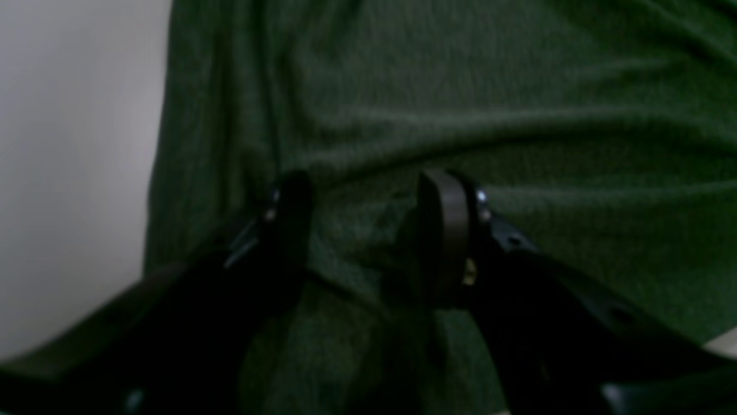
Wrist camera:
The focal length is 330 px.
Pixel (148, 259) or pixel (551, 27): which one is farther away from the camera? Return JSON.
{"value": "pixel (551, 27)"}
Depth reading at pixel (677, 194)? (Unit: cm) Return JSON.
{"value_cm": 12.4}
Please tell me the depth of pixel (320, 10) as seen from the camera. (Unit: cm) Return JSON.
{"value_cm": 12.8}
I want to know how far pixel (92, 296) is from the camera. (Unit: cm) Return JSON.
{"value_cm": 10.1}
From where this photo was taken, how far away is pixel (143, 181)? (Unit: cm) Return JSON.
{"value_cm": 10.7}
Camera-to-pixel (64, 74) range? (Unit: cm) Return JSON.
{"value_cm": 10.8}
